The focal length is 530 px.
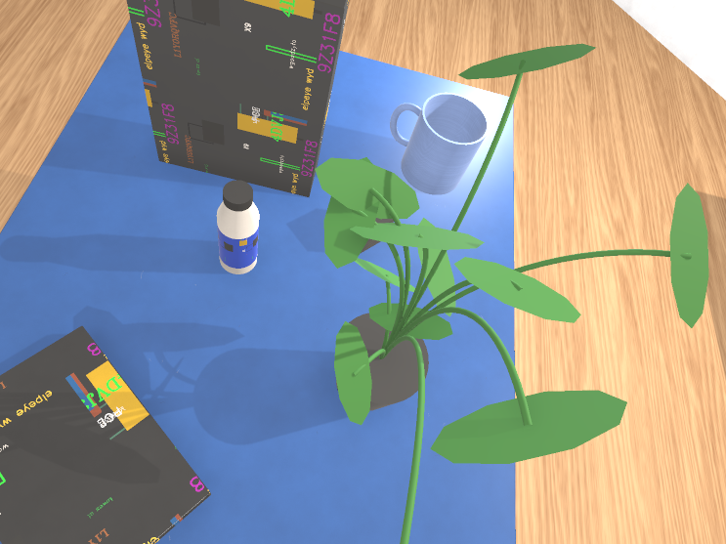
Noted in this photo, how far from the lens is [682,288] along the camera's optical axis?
1.122ft

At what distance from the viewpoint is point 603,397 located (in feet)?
0.834

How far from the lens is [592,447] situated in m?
1.360

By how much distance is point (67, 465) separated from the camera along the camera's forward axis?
0.489 m

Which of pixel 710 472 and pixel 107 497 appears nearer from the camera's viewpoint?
pixel 107 497

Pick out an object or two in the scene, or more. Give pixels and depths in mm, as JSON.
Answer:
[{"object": "mug", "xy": [435, 153], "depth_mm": 689}, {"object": "bottle", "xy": [237, 228], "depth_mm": 553}, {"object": "box", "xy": [239, 68], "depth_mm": 541}]

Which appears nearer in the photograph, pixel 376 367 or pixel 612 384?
pixel 376 367

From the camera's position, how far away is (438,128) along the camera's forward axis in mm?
764

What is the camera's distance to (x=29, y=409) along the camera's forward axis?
505mm

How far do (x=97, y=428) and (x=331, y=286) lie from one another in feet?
0.956

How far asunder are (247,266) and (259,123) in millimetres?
166

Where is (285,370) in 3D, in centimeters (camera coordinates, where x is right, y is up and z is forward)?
(-8.7, -11.1, 59.4)

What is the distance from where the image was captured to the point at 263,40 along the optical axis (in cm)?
50.7

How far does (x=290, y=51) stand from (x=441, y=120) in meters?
0.299

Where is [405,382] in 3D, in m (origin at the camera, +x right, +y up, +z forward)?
(0.042, -0.109, 0.523)

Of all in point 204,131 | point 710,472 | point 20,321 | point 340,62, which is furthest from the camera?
point 710,472

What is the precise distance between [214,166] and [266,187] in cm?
7.1

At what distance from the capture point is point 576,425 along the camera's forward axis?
0.246m
